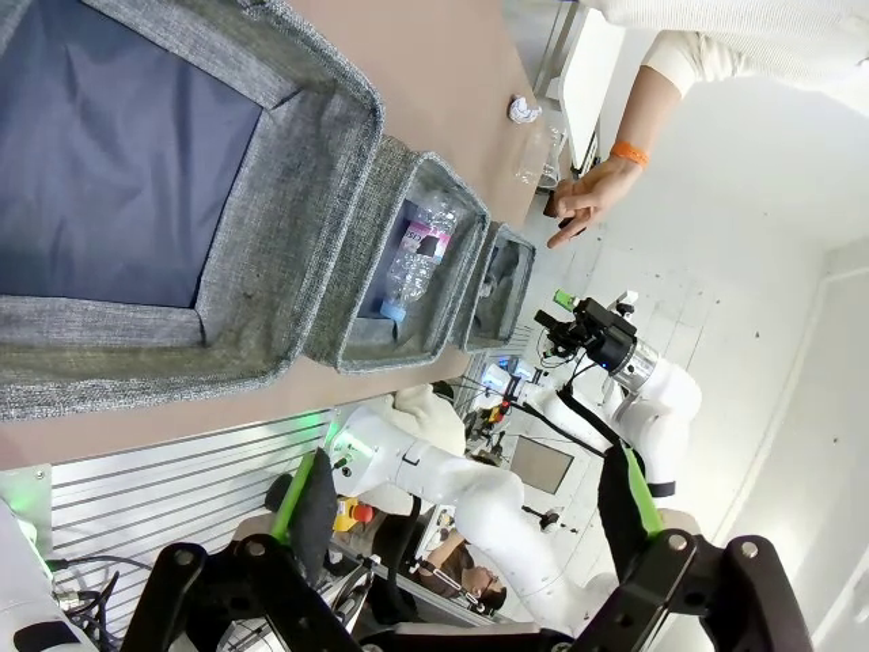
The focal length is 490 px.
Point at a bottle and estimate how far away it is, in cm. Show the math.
Position in the image: (427, 238)
Edge pixels: (399, 249), (435, 265)
Size in the image = √((435 − 399)² + (265 − 249)²) = 39 px
Real size ≈ 4.9 cm
Depth = focal length × real size ÷ size in the image = 490 × 4.9 ÷ 39 = 61.6 cm
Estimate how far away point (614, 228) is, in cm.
354.8
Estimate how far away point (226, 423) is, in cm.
43.1
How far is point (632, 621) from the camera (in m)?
0.075
